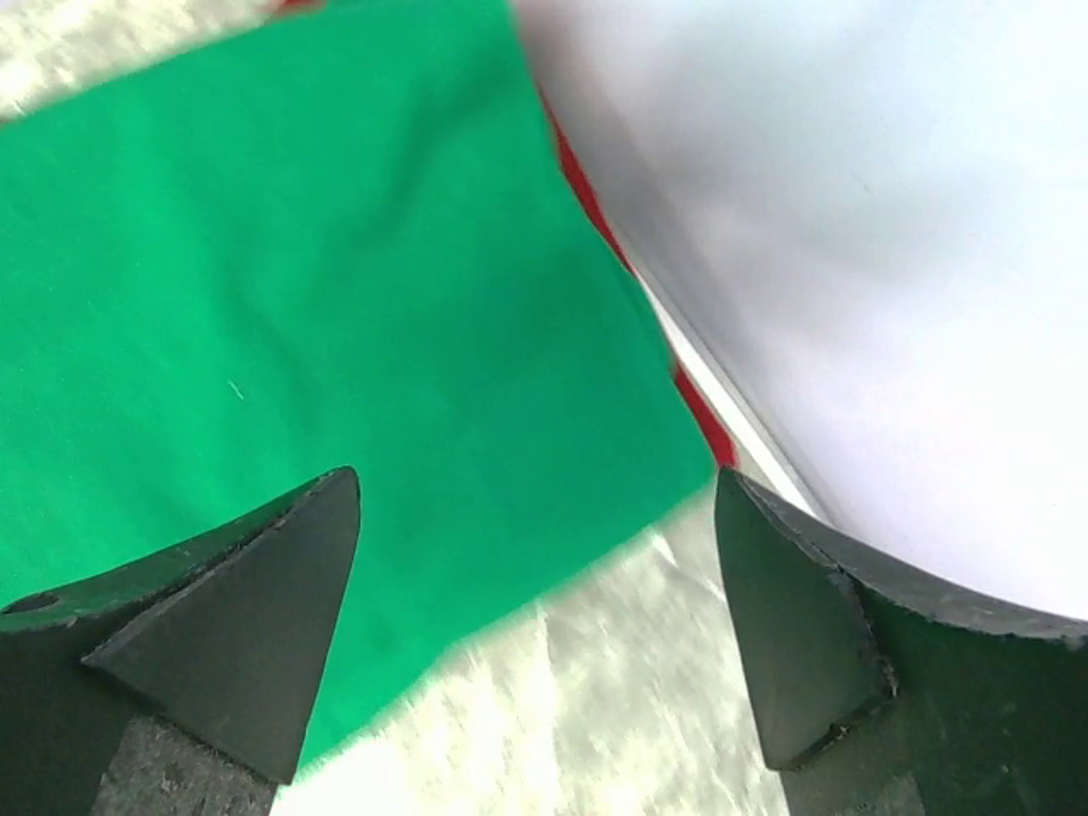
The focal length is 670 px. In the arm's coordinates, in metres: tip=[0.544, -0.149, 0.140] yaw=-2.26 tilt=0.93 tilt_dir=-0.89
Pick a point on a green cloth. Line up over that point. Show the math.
Green cloth: at (300, 250)
Where the gripper would land: (487, 467)
Offset right in the image ≈ -0.059 m
Offset up in the image ≈ 0.068 m
Image right, in the arm's axes = (cos(yaw), sin(yaw)) = (cos(-2.26), sin(-2.26)) = (-0.636, -0.772)
Image up, in the arm's axes = (-sin(yaw), cos(yaw)) = (0.772, -0.636)
Move = offset right × image right + offset up × image up = -0.059 × (-0.636, -0.772) + 0.068 × (0.772, -0.636) = (0.090, 0.002) m
New position = tip + move = (0.544, -0.149) + (0.090, 0.002) = (0.634, -0.147) m
Length of the move = √(0.090² + 0.002²) = 0.090 m
Lined up before the move (within 0.02 m)? 0.090 ≥ 0.02, so no
